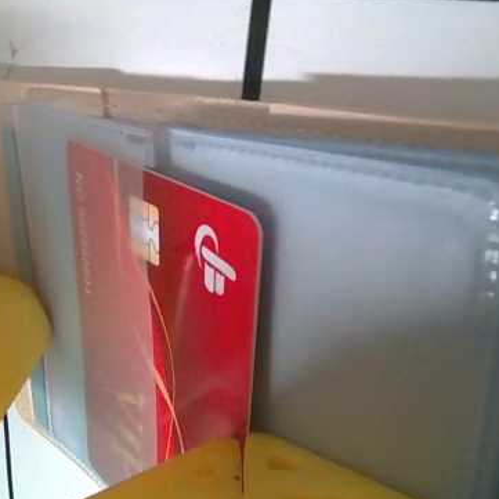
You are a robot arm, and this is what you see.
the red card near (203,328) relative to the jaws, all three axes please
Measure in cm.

0.6cm left, then 2.4cm up, then 0.7cm forward.

